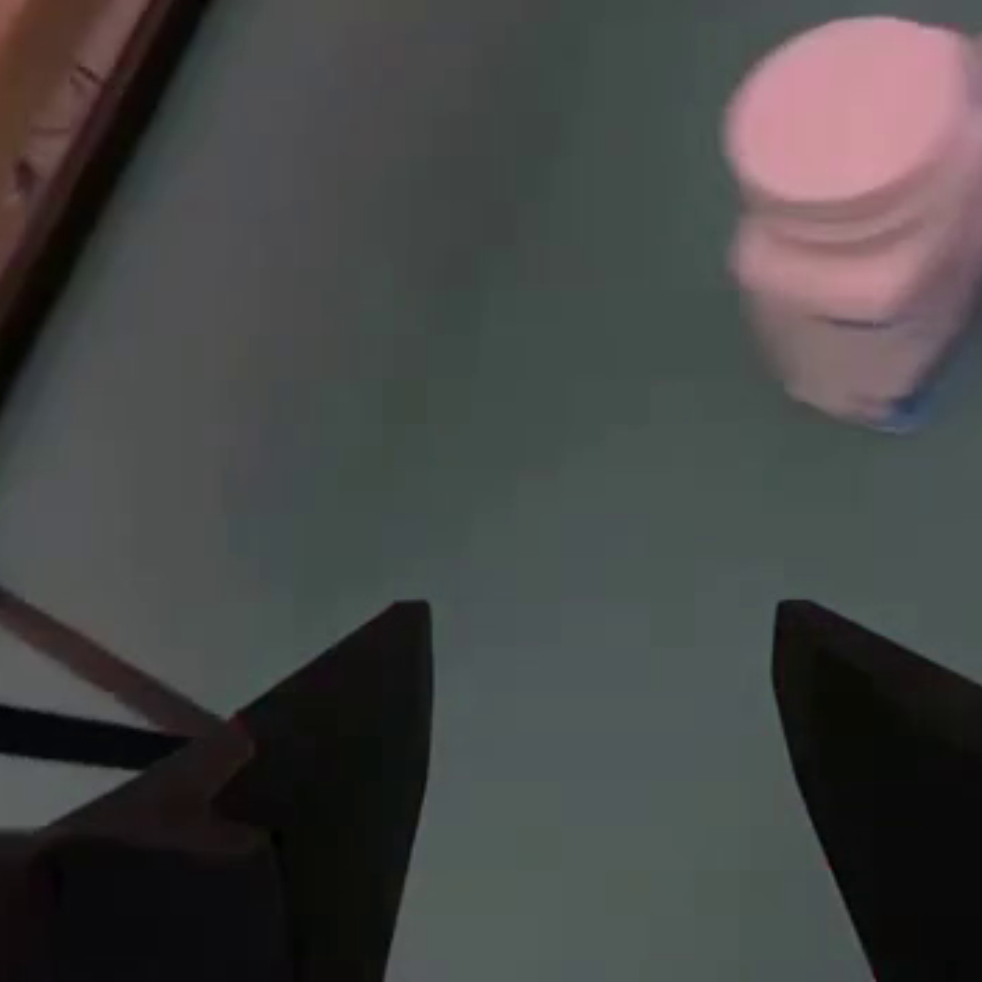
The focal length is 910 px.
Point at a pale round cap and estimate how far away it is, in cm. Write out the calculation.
Position in the image: (846, 115)
Edge pixels: (729, 115), (966, 115)
Size in pixels = 966 − 729 = 237 px
True size ≈ 4.0 cm
Distance = focal length × true size / size in pixels = 910 × 4.0 / 237 = 15.4 cm
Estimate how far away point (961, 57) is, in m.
0.16
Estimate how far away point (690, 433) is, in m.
0.24
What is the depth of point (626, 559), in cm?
23.5
